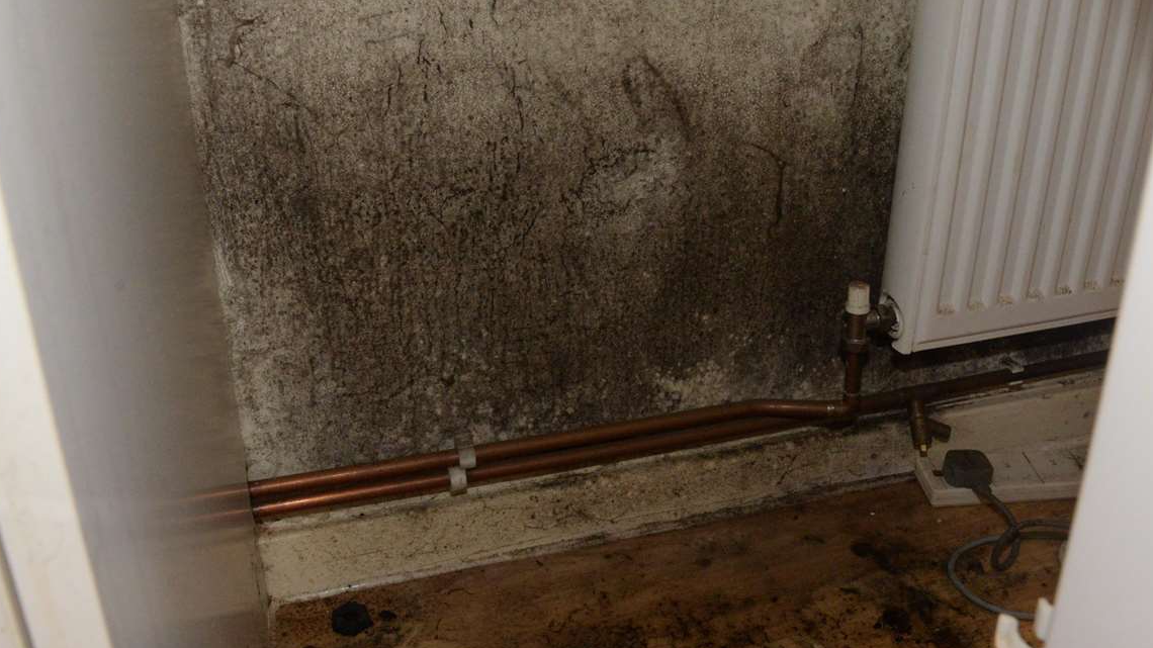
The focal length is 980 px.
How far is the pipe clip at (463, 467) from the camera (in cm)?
118.5
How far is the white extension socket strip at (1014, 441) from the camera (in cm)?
140.1
